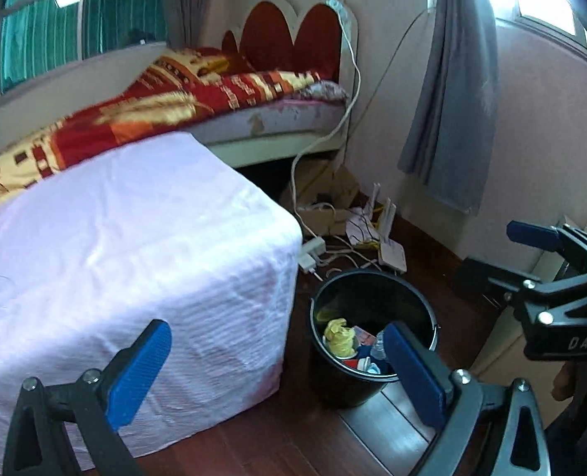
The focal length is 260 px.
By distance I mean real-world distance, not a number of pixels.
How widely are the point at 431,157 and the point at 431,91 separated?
202 millimetres

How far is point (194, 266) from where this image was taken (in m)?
0.205

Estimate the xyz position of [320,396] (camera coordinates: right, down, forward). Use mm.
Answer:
(69, 360, 499)

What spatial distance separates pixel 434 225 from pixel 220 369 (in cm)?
90.2

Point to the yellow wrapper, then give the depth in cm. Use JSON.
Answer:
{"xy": [340, 334], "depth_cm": 50.2}

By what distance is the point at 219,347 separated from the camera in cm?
25.9

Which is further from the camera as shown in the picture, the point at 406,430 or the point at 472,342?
the point at 472,342

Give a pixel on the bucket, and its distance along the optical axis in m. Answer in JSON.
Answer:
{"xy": [369, 291], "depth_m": 0.519}

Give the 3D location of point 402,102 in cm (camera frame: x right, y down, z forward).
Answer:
(41.9, -51.2, 80.0)

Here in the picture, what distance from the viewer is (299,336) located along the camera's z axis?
62.9 centimetres

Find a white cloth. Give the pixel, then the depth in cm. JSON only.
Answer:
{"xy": [116, 257], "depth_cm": 20.2}

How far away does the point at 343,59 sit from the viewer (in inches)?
34.16

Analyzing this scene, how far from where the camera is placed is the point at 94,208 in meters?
0.276

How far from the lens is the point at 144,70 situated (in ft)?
4.631

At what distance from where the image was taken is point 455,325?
2.194 ft

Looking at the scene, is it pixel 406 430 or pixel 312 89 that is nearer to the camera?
pixel 406 430

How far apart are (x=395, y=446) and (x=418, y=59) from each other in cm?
115.5

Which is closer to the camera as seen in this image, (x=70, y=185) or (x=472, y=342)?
(x=70, y=185)

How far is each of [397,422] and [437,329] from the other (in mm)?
274

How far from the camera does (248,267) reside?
228 millimetres
